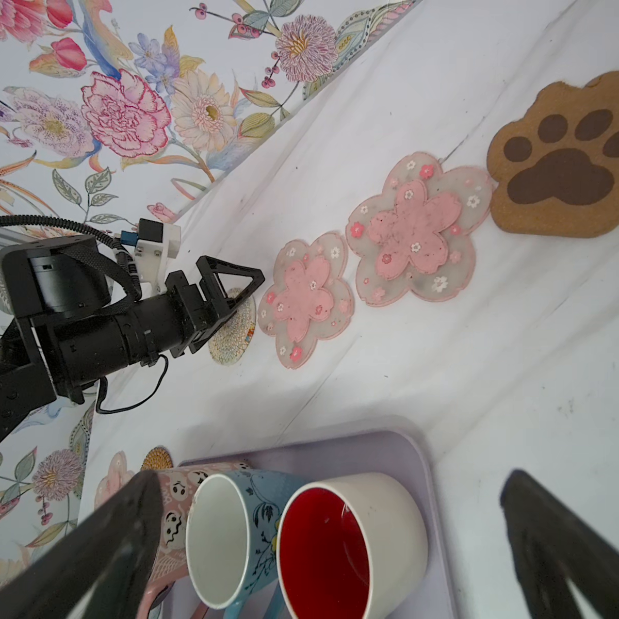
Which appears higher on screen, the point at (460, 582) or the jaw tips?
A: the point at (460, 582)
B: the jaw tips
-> B: the jaw tips
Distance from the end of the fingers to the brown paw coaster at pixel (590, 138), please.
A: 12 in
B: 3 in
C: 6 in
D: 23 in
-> A: 12 in
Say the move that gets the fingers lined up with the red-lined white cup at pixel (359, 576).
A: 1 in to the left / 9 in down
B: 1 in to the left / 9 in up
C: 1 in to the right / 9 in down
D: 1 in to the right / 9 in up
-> C: 1 in to the right / 9 in down
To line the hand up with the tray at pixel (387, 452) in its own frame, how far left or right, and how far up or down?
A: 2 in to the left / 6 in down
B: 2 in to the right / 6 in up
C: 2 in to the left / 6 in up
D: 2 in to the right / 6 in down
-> D: 2 in to the right / 6 in down
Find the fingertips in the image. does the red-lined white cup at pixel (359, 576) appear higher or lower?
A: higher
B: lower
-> B: lower
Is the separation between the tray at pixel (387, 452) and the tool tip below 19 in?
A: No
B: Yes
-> B: Yes
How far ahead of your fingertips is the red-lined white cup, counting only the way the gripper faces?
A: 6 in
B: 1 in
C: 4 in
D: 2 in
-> C: 4 in
